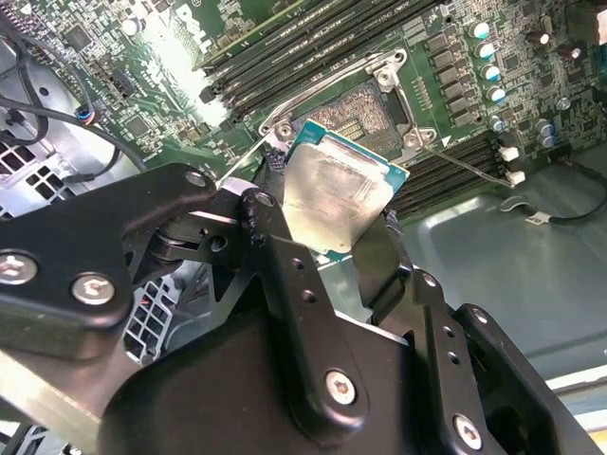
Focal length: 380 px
The scene depth at the surface at (433, 111) is 9.5 in.
For the surface at (360, 90) versus the surface at (269, 328), closer to the camera is the surface at (269, 328).
The surface at (467, 120) has a depth from the camera of 9.4 in.
Along the camera's viewing axis, the surface at (64, 84) is 9.3 in out.
